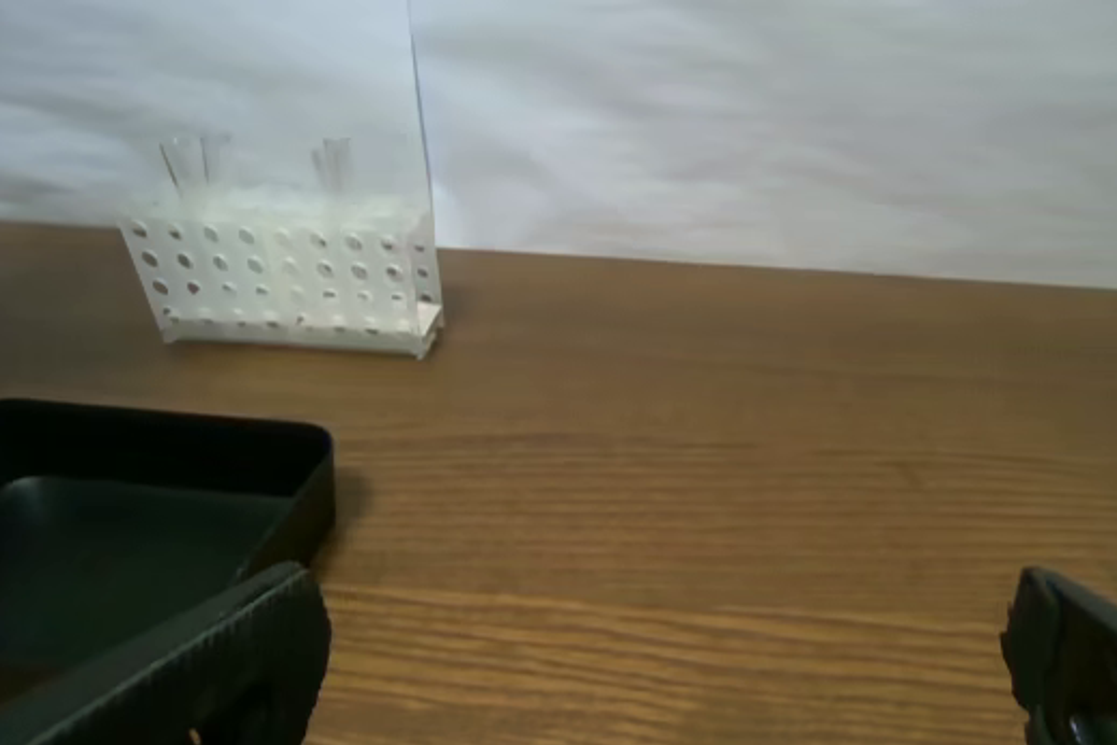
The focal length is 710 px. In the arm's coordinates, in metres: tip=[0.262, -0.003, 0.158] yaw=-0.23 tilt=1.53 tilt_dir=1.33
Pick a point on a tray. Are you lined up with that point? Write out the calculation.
Tray: at (143, 504)
Going straight down, the gripper lands: below the image
Offset right in the image ≈ -0.245 m
Offset up in the image ≈ 0.188 m
Image right, in the arm's axes = (cos(yaw), sin(yaw)) = (cos(-0.23), sin(-0.23)) = (0.974, -0.228)
Image up, in the arm's axes = (-sin(yaw), cos(yaw)) = (0.228, 0.974)
Move = offset right × image right + offset up × image up = -0.245 × (0.974, -0.228) + 0.188 × (0.228, 0.974) = (-0.196, 0.239) m
New position = tip + move = (0.262, -0.003) + (-0.196, 0.239) = (0.066, 0.236) m
Length of the move = √((-0.196)² + 0.239²) = 0.309 m
Lined up (within 0.02 m)? 0.309 ≥ 0.02, so no
